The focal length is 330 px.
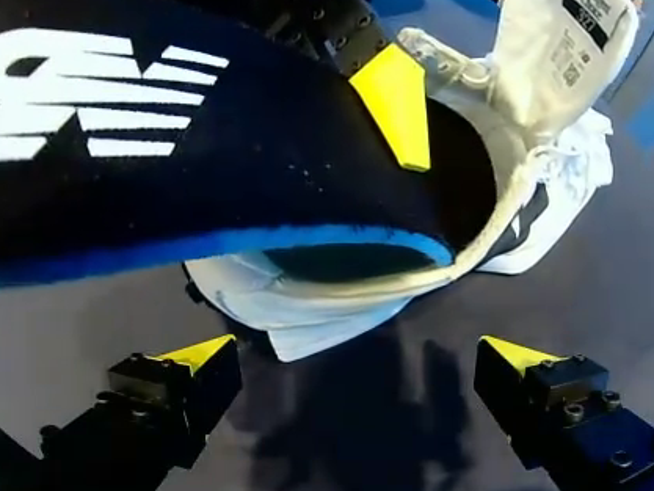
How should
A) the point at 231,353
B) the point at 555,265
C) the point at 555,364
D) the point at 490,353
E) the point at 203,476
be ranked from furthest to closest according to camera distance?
the point at 555,265 → the point at 203,476 → the point at 231,353 → the point at 490,353 → the point at 555,364

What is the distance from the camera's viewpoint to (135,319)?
0.198 metres

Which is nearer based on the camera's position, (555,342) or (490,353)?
(490,353)

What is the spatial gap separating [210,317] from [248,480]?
105 mm

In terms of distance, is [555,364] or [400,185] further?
[400,185]

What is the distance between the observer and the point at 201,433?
80mm

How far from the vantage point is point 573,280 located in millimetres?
187

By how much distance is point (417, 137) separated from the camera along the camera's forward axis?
9.7 cm

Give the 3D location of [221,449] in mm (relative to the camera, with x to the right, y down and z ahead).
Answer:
(-66, 123, 166)

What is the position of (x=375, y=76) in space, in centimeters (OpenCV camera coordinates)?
(1.4, -5.3, 9.3)

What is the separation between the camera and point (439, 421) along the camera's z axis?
0.165 m

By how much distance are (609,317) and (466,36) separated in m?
0.319

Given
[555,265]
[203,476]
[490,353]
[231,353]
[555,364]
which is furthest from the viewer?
[555,265]

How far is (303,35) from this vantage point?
0.116m

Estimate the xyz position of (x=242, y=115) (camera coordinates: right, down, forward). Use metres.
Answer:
(-0.016, -0.023, 0.056)

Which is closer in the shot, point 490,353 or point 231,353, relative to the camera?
point 490,353

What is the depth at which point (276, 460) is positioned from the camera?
6.40 inches

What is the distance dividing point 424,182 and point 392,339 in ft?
0.368

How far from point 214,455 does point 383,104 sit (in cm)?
20.5

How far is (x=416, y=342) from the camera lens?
7.23 inches

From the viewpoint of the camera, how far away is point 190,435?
73mm

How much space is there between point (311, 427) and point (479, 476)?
0.105 m
